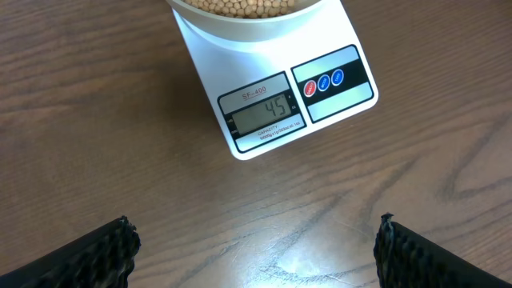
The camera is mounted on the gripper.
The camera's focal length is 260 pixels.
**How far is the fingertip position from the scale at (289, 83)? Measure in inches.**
6.7

